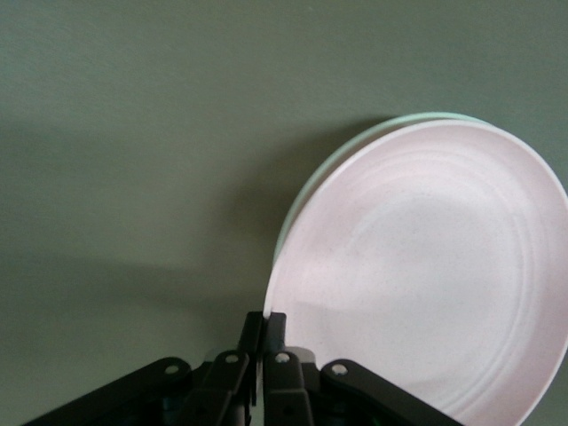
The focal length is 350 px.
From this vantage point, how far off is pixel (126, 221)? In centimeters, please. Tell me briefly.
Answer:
From the viewpoint of this photo, pixel (126, 221) is 20.4 centimeters away.
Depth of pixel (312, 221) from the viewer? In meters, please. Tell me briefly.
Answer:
Looking through the camera, pixel (312, 221) is about 0.175 meters away.
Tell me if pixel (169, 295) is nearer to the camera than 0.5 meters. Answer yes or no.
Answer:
yes
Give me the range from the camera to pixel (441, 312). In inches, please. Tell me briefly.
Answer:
Pixel (441, 312) has a depth from the camera of 8.3 inches.
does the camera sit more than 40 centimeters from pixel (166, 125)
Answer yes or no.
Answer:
no
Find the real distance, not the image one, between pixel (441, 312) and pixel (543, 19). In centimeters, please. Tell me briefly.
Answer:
Measured in 3D, the distance from pixel (441, 312) to pixel (543, 19) is 20.7 centimeters.
